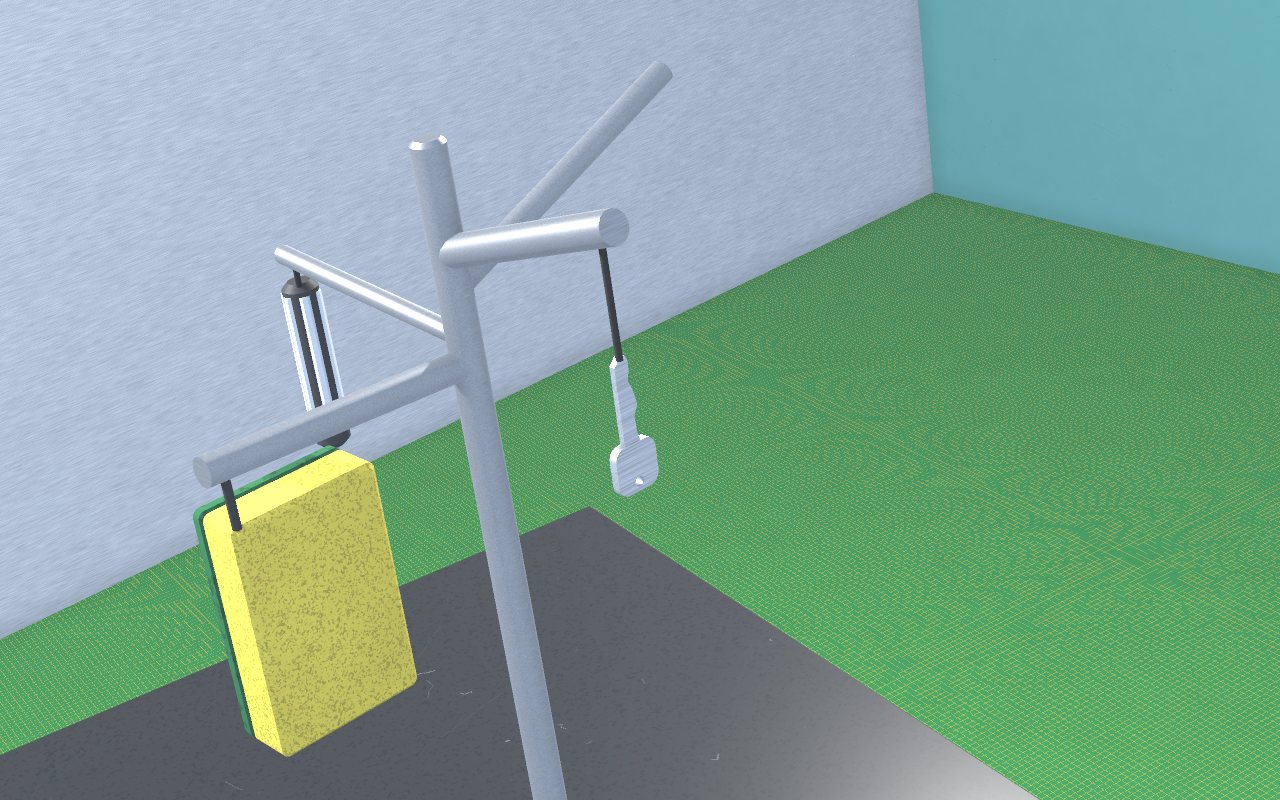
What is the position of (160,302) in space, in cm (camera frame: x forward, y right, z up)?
(321.2, -71.1, 14.5)

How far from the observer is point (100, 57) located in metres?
3.052

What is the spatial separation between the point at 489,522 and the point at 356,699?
0.284 feet

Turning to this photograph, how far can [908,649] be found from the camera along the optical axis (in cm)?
282.4

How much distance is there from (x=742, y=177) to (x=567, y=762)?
9.303 feet

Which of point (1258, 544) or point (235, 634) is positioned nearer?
point (235, 634)

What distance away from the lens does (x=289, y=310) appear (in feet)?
2.996

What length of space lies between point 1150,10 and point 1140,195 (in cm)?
34.8

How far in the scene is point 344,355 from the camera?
3.455 m

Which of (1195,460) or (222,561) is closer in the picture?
(222,561)

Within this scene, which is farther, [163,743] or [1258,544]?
[1258,544]

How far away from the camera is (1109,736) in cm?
259.5

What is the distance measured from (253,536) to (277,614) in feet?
0.112

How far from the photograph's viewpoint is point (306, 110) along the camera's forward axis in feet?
10.812

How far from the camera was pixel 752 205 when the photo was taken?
3970mm

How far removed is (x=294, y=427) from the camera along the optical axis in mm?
782

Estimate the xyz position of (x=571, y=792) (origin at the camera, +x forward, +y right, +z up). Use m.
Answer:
(1.149, -0.036, -0.208)
